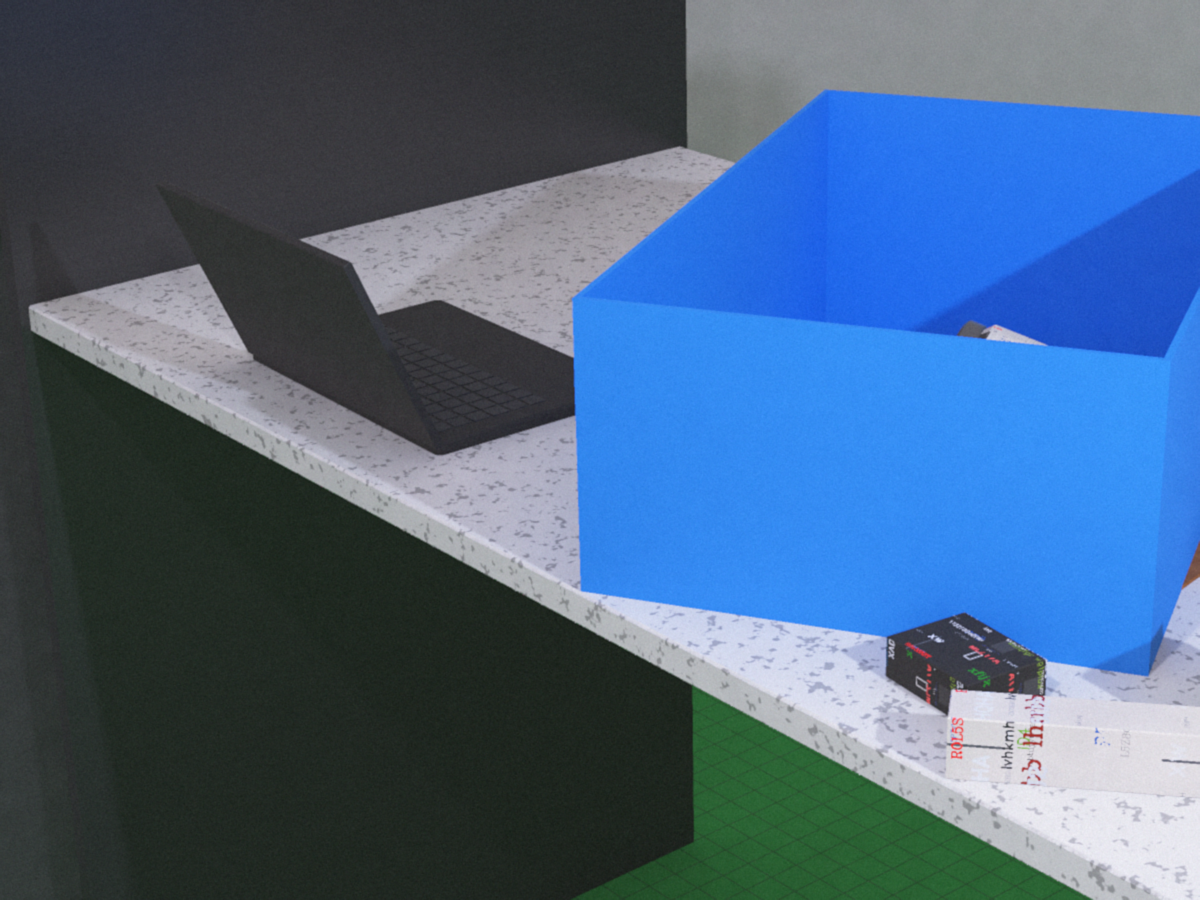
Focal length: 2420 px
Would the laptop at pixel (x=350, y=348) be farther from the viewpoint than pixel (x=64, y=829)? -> Nope
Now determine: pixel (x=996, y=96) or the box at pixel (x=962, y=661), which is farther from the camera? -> Pixel (x=996, y=96)
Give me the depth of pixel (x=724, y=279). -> ~1.93 m
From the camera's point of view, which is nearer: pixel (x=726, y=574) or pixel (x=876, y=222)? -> Pixel (x=726, y=574)
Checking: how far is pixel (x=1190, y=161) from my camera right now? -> ~2.05 m
